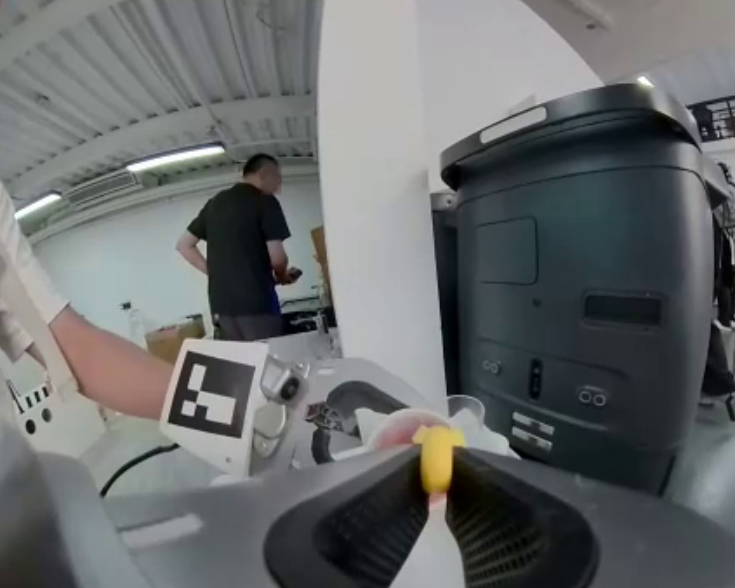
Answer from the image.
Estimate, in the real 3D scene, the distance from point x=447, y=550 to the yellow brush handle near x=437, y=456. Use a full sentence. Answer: The distance of point x=447, y=550 from the yellow brush handle near x=437, y=456 is about 10.9 inches.
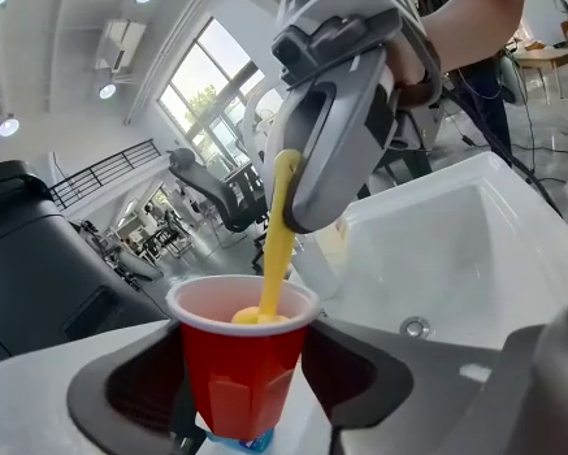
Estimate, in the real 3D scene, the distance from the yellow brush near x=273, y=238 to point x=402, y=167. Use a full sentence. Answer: The distance of the yellow brush near x=273, y=238 from point x=402, y=167 is about 57.8 inches.
